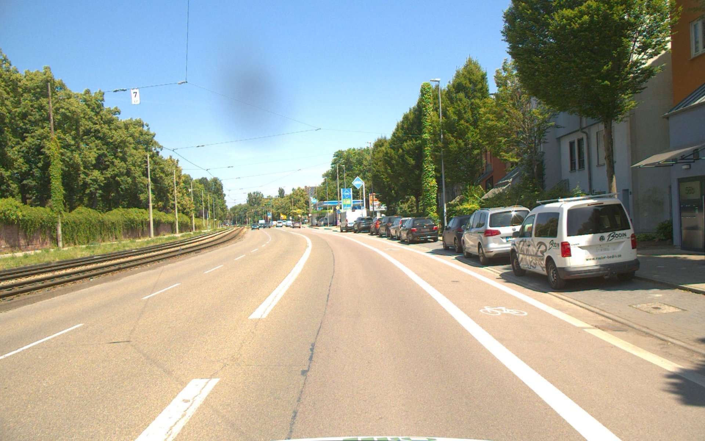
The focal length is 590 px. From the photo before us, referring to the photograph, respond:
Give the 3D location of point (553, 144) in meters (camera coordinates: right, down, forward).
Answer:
(10.77, -3.79, 32.70)

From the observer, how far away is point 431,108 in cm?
4949

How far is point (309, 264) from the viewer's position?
2029cm

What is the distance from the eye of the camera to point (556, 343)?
7688mm

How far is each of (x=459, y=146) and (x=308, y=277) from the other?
82.0 ft

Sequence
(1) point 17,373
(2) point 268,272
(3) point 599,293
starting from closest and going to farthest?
(1) point 17,373 < (3) point 599,293 < (2) point 268,272

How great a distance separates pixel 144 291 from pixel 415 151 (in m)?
36.8

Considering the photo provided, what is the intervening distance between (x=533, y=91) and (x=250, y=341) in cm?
1738

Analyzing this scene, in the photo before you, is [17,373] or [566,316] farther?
[566,316]

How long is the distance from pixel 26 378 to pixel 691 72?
22.5 metres

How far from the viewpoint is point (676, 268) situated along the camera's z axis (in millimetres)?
13278

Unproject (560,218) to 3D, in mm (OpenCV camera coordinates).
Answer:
(4259, 26, 12496)

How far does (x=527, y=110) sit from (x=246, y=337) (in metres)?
25.7

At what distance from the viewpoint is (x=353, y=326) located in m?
8.56

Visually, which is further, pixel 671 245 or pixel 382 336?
pixel 671 245

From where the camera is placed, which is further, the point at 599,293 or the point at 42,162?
the point at 42,162

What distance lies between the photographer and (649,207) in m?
24.0

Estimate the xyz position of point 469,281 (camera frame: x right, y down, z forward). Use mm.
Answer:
(2735, 1517, 14611)

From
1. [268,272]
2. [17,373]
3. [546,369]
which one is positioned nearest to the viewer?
[546,369]

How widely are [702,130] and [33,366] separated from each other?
16958 millimetres

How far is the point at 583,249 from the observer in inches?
485

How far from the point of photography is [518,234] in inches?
585

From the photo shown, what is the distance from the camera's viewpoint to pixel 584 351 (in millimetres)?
7219
